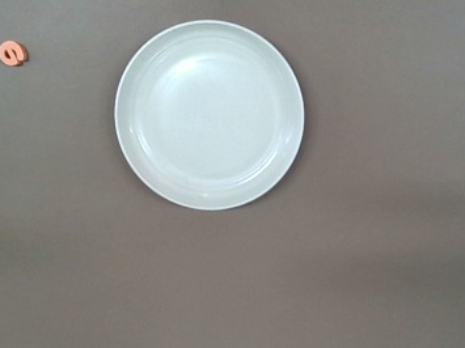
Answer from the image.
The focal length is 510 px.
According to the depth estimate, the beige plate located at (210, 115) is 0.551 metres from the camera.
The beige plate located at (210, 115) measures 0.201 metres across.
